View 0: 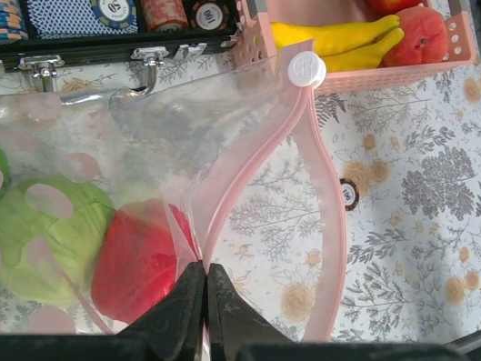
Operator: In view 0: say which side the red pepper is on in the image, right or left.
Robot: left
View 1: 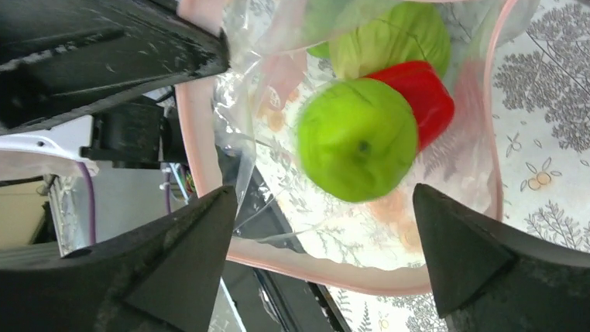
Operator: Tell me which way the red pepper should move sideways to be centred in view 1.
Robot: left
